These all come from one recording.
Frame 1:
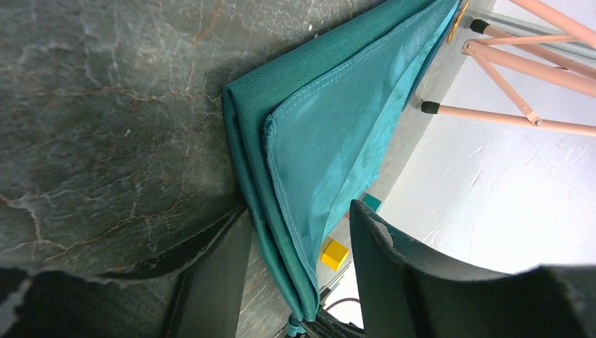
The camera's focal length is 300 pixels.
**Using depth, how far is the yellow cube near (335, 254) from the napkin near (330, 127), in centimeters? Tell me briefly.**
~27.1 centimeters

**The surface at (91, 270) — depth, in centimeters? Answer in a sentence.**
The depth is 8.8 centimeters.

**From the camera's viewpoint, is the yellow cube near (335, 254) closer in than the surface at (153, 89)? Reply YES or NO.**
NO

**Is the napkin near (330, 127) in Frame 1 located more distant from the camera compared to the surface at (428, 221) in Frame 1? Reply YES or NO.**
NO

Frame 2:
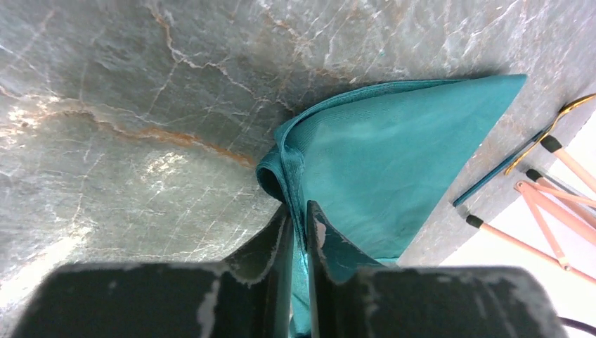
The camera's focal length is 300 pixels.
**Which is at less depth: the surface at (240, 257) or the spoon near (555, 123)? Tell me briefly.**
The surface at (240, 257), it seems.

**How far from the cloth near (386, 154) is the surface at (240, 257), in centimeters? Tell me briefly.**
Looks like 15.0 centimeters.

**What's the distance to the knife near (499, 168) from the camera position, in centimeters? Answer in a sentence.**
Its depth is about 43.2 centimeters.

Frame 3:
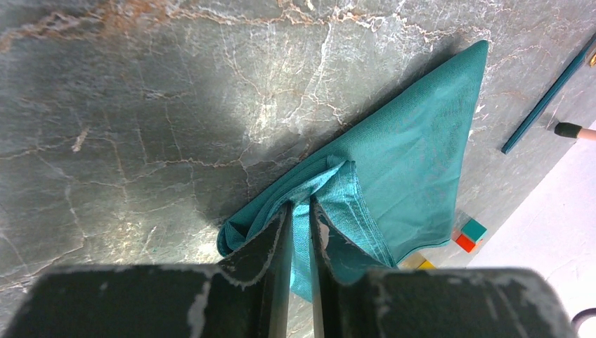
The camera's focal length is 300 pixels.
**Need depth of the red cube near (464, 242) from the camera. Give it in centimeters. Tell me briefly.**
Roughly 47.5 centimeters from the viewpoint.

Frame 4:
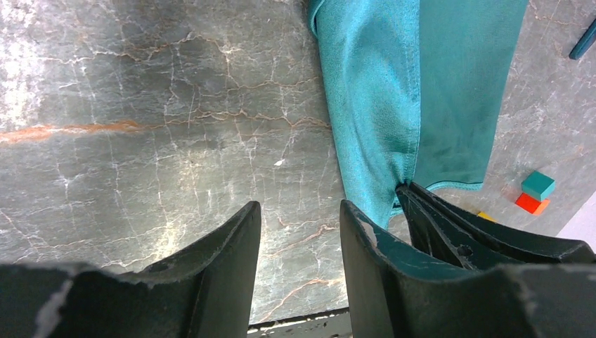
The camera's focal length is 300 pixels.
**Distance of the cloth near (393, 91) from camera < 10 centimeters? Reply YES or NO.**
NO

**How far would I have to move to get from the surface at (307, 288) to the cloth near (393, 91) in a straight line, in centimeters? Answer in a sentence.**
That's roughly 19.0 centimeters.

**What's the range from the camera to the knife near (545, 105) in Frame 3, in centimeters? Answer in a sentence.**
The depth is 31.0 centimeters.

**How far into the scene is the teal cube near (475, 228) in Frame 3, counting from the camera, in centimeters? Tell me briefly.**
44.8 centimeters, roughly.

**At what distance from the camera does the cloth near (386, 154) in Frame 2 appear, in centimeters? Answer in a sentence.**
It's about 20.7 centimeters away.

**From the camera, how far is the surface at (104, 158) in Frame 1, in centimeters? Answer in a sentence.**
That's 7.4 centimeters.

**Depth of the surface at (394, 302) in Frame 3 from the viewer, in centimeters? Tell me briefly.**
Somewhere near 3.1 centimeters.

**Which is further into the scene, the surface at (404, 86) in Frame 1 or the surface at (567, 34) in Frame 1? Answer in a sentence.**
The more distant is the surface at (567, 34) in Frame 1.

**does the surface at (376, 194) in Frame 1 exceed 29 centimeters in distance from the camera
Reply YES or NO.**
YES

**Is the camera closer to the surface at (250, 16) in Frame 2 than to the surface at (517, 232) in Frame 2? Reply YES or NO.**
YES

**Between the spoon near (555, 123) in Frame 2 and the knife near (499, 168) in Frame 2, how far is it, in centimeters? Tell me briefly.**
Around 10.5 centimeters.

